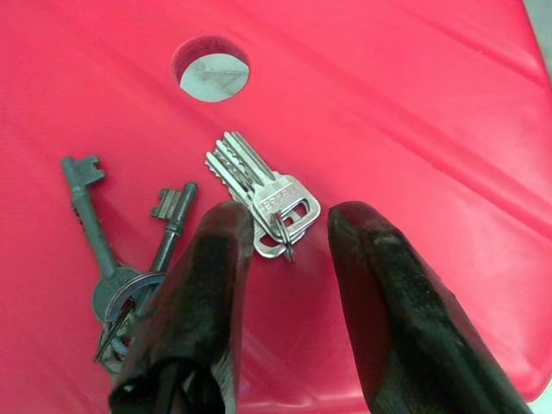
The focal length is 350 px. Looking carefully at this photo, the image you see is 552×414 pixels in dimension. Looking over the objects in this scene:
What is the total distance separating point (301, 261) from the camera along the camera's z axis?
117mm

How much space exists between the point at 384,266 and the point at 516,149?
91 mm

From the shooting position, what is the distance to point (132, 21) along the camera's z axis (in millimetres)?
152

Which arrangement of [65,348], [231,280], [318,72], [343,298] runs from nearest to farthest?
[231,280] < [343,298] < [65,348] < [318,72]

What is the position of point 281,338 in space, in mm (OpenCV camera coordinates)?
(2, 40, 104)

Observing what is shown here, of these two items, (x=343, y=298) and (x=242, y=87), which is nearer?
(x=343, y=298)

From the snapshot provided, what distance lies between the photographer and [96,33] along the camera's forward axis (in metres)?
0.15

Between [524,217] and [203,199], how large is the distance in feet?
0.36

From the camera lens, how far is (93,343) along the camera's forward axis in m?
0.11

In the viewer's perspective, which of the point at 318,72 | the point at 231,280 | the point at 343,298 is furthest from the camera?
the point at 318,72

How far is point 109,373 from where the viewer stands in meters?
0.11

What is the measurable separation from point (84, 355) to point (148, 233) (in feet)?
0.14

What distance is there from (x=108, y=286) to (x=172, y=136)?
0.194ft

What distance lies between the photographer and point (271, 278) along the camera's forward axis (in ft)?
0.38

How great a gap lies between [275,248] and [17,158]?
0.351 ft

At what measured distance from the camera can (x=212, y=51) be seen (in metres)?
0.15

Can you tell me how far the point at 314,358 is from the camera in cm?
10.0

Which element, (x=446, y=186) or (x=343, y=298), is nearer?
(x=343, y=298)

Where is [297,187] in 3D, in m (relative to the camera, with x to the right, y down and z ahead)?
(0.008, -0.006, 0.121)

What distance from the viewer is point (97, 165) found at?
5.19 inches

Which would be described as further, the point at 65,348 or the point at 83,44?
the point at 83,44

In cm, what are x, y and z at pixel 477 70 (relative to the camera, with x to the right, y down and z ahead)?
(7.8, -5.1, 13.1)
